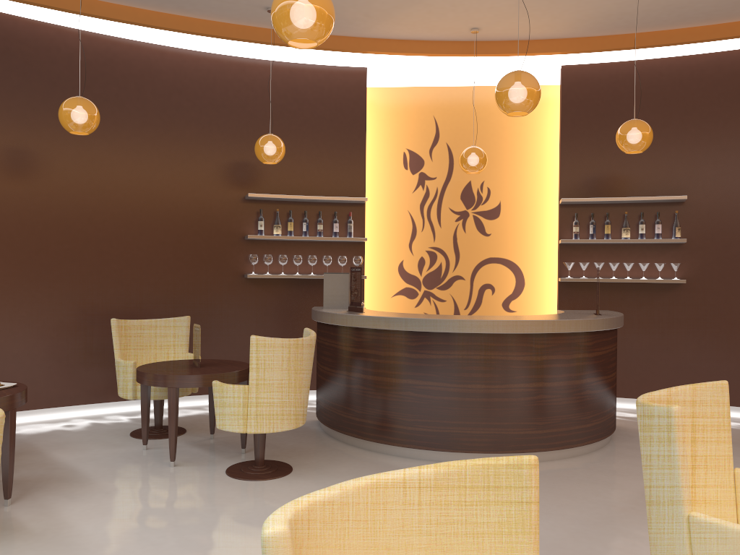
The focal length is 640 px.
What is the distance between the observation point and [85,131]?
4.96 metres

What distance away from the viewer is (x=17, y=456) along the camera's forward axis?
4918 millimetres

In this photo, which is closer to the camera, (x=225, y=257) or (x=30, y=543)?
(x=30, y=543)

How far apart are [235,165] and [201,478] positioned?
3.70 metres

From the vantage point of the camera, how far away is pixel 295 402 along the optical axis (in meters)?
4.43

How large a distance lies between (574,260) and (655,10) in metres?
2.63

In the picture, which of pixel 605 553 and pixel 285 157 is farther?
pixel 285 157

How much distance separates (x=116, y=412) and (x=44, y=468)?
1880mm

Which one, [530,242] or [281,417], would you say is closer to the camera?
[281,417]

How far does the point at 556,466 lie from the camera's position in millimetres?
4821

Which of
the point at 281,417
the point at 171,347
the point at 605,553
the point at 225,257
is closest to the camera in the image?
the point at 605,553

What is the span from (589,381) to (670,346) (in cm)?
231

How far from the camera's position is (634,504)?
13.3 ft

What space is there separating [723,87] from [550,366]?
3.95 meters

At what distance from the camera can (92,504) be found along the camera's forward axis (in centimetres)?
393

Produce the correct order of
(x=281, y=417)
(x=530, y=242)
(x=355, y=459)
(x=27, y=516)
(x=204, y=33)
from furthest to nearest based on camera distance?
(x=530, y=242), (x=204, y=33), (x=355, y=459), (x=281, y=417), (x=27, y=516)

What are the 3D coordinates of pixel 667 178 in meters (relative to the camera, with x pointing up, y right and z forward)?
(1.06, 3.20, 6.90)

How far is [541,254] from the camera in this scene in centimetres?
797

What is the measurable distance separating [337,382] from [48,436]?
254 centimetres

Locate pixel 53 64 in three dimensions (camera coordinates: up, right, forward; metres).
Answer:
(2.05, -3.04, 6.16)

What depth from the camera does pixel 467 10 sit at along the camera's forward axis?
6.22 metres

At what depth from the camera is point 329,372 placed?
5.57 metres

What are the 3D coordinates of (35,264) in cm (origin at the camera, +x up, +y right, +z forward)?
(12, -318, 609)
